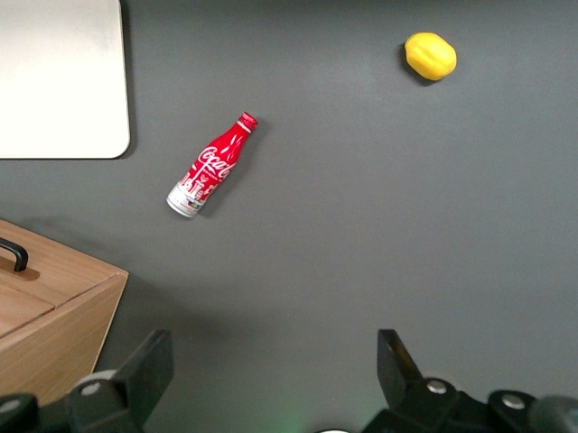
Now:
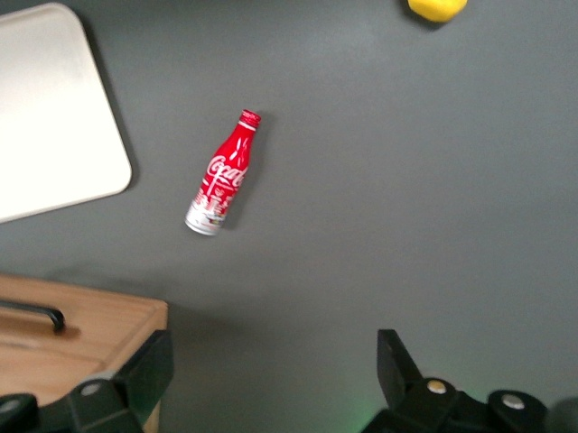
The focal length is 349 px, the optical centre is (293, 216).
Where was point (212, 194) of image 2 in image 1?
[197, 179]
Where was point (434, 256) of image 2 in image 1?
[386, 285]
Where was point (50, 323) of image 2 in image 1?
[13, 260]
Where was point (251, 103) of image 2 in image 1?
[252, 108]
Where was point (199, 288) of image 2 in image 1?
[163, 265]
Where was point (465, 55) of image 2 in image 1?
[446, 113]
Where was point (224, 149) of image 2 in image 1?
[218, 141]
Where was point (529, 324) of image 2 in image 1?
[460, 369]
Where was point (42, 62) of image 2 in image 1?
[76, 27]
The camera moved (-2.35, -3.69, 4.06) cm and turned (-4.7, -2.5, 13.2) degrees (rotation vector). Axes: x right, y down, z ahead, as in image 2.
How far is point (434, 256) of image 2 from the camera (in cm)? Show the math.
Match in image 1: (386, 285)
Lens distortion: small
Corrected for the turn = (386, 285) rotated by (4.7, 2.5, -13.2) degrees = (411, 232)
Shift in y = 232 - 256 = -24 px
Pixels from centre = 232 - 216 = 16 px
Depth = (focal length * move down - pixels from centre * move ahead) / shift = (349 * (-3.69) - 16 * 4.06) / (-24) = (-1287.81 - 64.96) / (-24) = -1352.77 / (-24) = 56.4 cm
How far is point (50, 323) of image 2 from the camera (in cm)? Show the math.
Match in image 1: (13, 260)
Lens distortion: small
Corrected for the turn = (13, 260) rotated by (4.7, 2.5, -13.2) degrees = (54, 289)
Shift in y = 289 - 323 = -34 px
Pixels from centre = 289 - 216 = 73 px
Depth = (focal length * move down - pixels from centre * move ahead) / shift = (349 * (-3.69) - 73 * 4.06) / (-34) = (-1287.81 - 296.38) / (-34) = -1584.19 / (-34) = 46.6 cm
